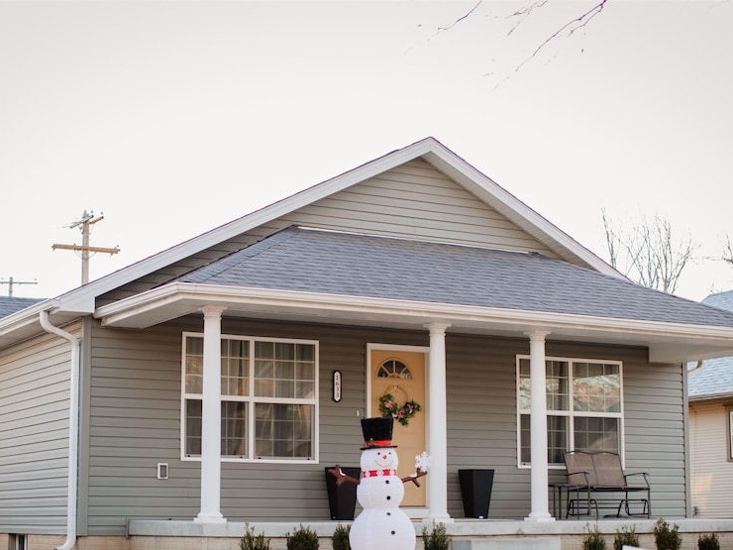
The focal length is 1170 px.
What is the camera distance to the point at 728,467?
22709 millimetres

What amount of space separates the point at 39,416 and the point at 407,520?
5.33m

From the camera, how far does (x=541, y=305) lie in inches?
544

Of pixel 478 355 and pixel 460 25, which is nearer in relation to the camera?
pixel 460 25

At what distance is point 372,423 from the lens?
11433 mm

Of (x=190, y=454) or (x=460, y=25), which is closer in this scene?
(x=460, y=25)

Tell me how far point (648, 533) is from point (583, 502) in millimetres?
2082

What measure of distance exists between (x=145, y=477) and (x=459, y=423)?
4171 mm

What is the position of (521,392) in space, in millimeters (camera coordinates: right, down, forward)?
(2072, 1576, 15686)

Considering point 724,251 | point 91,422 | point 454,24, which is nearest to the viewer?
point 454,24

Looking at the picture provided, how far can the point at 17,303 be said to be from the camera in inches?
802

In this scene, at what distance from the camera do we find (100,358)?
13184 mm

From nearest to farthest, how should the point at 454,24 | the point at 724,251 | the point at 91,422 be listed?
the point at 454,24 → the point at 91,422 → the point at 724,251

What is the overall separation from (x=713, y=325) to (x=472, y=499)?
3711mm

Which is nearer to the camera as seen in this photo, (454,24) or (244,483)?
(454,24)

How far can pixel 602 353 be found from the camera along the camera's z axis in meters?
16.4

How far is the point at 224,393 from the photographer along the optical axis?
13.7 metres

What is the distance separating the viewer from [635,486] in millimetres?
16534

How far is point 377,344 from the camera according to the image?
14.7 metres

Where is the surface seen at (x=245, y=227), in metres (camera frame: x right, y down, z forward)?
(-1.50, -0.59, 14.45)

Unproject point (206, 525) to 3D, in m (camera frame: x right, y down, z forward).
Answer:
(-1.56, 2.44, 11.35)

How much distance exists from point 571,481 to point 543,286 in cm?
261

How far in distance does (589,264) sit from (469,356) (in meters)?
2.77
